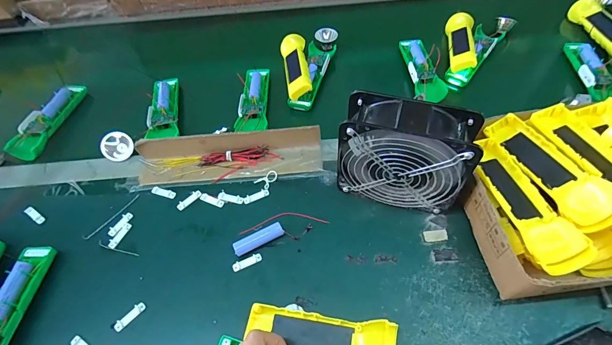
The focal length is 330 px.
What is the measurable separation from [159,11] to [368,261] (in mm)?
753

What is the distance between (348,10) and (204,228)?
67.7 cm

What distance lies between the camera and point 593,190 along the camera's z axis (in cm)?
34.1

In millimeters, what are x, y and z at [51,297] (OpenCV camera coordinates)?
(-316, 155, 418)

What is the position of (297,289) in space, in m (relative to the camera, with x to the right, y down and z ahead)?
(-0.010, 0.145, 0.406)

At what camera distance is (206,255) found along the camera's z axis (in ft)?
1.444

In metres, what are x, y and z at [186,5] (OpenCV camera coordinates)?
(-0.281, -0.394, 0.792)

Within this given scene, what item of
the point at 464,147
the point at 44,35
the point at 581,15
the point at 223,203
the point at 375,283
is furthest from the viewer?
the point at 44,35

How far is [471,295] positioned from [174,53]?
0.866 meters

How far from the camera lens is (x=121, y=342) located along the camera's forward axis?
38.9 cm

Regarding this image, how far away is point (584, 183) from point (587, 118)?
12.7 centimetres

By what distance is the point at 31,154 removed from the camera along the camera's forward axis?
1.805 ft

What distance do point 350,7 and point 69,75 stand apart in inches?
31.06

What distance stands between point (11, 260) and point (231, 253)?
0.906 ft

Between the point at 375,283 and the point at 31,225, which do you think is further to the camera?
the point at 31,225

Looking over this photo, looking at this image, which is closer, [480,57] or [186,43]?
[480,57]

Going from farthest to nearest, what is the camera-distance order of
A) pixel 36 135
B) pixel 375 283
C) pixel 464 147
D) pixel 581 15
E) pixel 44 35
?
pixel 44 35 > pixel 581 15 > pixel 36 135 > pixel 375 283 > pixel 464 147

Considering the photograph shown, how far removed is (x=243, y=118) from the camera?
54.8 centimetres

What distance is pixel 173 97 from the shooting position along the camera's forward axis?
60.2 cm

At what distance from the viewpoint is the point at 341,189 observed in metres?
0.468

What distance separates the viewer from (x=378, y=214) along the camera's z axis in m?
0.453

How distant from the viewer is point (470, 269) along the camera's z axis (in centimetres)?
40.3

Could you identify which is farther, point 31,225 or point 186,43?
point 186,43
